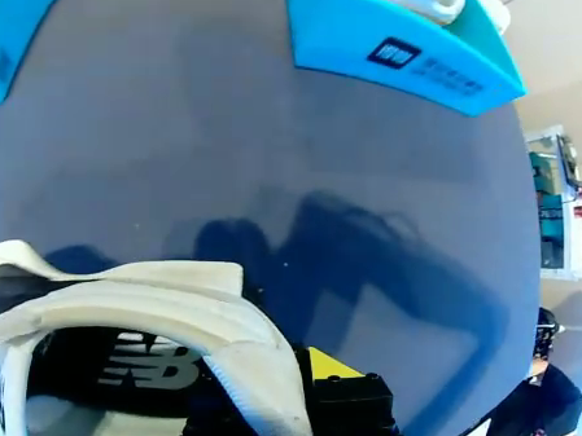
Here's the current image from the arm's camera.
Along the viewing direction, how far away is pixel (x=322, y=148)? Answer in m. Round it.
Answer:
0.31 m
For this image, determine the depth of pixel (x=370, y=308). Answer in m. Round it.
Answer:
0.30 m
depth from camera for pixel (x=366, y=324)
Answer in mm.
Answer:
300 mm
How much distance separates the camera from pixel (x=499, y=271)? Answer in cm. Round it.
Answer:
41 cm
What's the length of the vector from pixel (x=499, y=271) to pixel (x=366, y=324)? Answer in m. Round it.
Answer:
0.33 m
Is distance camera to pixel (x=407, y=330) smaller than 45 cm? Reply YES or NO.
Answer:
YES
